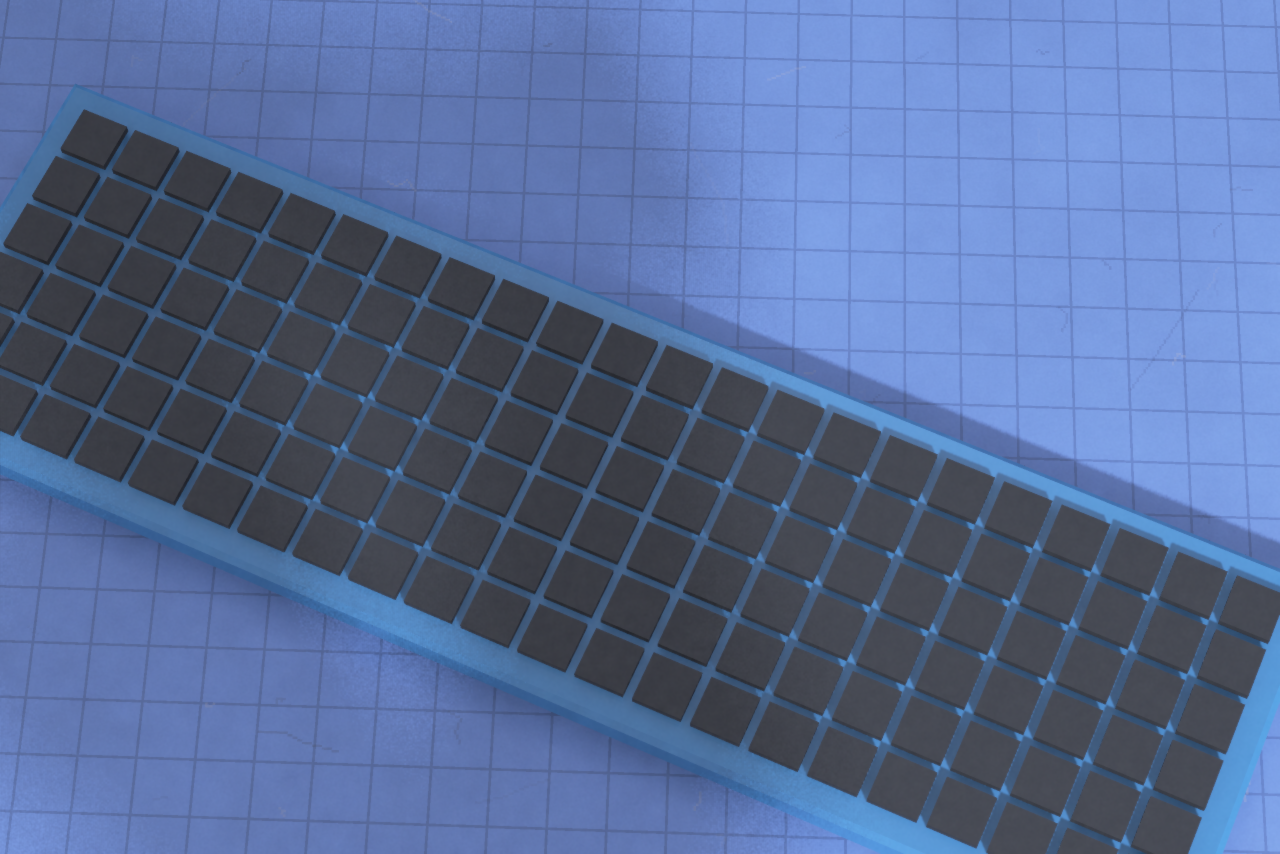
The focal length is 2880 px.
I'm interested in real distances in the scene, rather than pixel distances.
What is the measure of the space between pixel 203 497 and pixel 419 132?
0.498 ft

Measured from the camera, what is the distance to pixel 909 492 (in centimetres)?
88.7

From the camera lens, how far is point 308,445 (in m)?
0.894

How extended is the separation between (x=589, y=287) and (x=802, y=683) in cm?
15.6

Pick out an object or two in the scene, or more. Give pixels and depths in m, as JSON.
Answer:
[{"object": "keyboard", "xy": [617, 511], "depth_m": 0.885}]

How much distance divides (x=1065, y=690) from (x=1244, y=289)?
0.157m

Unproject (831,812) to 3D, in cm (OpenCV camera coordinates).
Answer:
(5.7, 11.4, 85.0)

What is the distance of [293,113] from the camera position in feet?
3.153

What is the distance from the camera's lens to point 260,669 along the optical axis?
2.898 ft

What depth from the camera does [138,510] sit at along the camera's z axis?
2.918ft

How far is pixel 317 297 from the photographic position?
3.002ft

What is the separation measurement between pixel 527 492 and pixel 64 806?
6.65 inches

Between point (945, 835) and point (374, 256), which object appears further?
point (374, 256)

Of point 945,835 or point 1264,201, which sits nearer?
point 945,835

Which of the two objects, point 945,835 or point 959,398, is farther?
point 959,398

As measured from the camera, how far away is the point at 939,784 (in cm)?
85.3

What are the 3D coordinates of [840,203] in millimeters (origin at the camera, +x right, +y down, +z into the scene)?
(66, -73, 946)

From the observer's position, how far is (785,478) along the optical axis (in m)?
0.889
